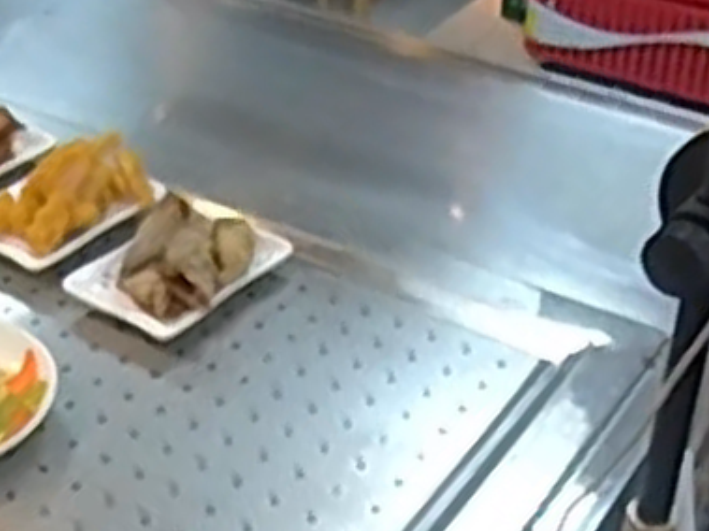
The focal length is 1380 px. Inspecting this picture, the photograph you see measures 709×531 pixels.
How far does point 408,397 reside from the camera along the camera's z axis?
893 mm

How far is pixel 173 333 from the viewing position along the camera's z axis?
0.922m

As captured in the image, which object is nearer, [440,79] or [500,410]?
[500,410]

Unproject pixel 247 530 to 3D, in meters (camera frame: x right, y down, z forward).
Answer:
(-0.061, 0.152, 0.790)

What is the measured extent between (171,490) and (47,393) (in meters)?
0.112

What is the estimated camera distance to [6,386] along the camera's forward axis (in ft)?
2.829

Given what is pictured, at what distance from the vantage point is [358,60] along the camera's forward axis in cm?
138.0

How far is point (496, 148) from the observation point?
3.985 ft

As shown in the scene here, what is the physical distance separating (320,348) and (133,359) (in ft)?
0.412

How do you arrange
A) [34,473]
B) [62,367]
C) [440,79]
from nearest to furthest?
[34,473], [62,367], [440,79]

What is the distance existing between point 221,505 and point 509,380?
0.720 ft

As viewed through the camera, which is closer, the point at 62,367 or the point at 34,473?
the point at 34,473

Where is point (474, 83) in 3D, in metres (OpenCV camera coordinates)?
(0.110, -0.169, 1.284)

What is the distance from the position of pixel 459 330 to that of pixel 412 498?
0.563 feet

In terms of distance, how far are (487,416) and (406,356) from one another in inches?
3.05

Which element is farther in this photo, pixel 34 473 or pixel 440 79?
pixel 440 79

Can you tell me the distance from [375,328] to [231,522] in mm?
209

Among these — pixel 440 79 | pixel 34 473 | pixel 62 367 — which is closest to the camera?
pixel 34 473

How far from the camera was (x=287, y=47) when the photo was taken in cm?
142.4

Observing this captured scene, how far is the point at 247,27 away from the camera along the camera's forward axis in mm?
1453

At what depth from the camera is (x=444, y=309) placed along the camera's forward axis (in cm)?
98.9

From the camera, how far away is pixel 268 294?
98.3 cm

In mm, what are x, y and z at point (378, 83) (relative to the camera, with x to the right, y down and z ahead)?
(23, -177, 1342)
